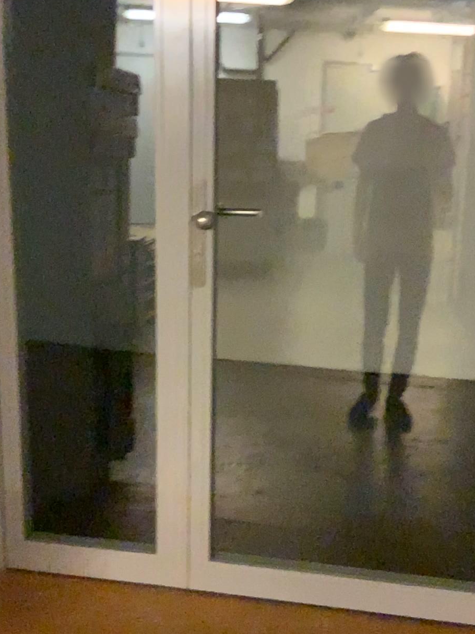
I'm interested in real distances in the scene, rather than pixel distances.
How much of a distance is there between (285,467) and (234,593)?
3.28ft

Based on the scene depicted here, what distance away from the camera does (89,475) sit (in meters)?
3.03

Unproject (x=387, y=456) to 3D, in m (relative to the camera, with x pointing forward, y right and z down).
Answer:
(3.34, 0.60, 0.56)

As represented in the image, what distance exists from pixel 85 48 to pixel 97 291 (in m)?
1.26

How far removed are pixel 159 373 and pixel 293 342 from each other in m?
2.25

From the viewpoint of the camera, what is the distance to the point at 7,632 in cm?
215

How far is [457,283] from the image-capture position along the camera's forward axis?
13.6 feet

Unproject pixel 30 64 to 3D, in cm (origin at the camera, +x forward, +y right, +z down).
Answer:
(439, -108, -133)

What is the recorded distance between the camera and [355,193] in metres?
4.16

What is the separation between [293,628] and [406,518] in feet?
2.43

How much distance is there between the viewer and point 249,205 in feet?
14.1

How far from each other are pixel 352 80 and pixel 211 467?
2.03 meters

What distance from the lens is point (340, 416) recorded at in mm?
4253

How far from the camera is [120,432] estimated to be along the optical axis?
3469mm

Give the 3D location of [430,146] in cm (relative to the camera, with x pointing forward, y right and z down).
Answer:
(404, 94, -84)

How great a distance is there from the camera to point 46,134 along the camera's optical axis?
4.46 m

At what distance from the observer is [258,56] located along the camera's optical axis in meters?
4.12
